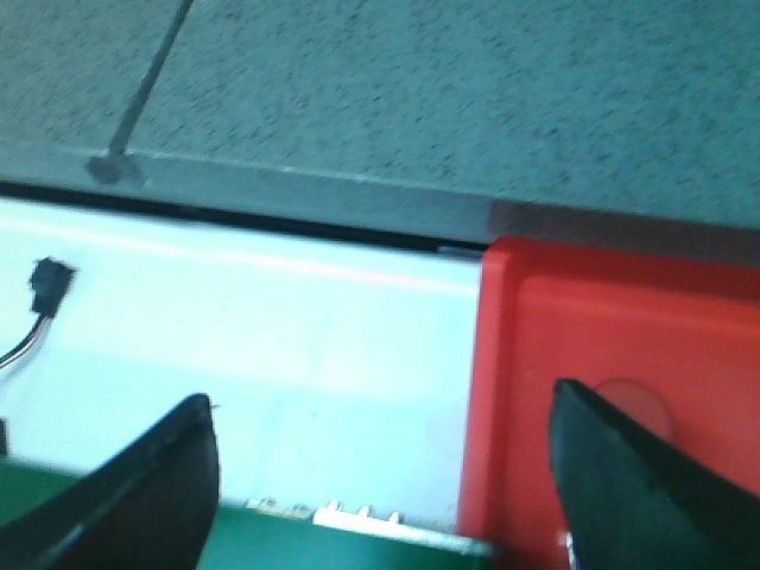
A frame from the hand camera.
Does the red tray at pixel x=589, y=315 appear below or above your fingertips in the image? above
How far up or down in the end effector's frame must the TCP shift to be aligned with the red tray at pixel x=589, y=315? down by 3.1 in
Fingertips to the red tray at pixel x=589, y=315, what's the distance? 10.5 in
